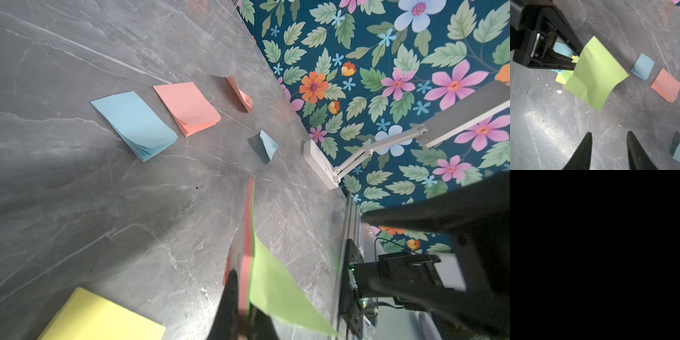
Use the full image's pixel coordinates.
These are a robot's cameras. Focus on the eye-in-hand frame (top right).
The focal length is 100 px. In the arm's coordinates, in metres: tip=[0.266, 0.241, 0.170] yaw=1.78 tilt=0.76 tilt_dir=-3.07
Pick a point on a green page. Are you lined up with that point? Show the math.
Green page: at (594, 76)
Going straight down, the gripper lands at: (599, 122)
Offset right in the picture ≈ -0.015 m
Offset up in the picture ≈ 0.068 m
Picture right, in the arm's axes = (cos(yaw), sin(yaw)) = (cos(1.78), sin(1.78)) = (-0.208, 0.978)
Picture up, in the arm's axes = (-sin(yaw), cos(yaw)) = (-0.978, -0.208)
Move = offset right × picture right + offset up × picture up = -0.015 × (-0.208, 0.978) + 0.068 × (-0.978, -0.208) = (-0.063, -0.029) m
New position = tip + move = (0.266, 0.241) + (-0.063, -0.029) = (0.203, 0.212) m
Distance to move = √((-0.063)² + (-0.029)²) = 0.069 m
Lined up (within 0.02 m)? 0.069 ≥ 0.02, so no
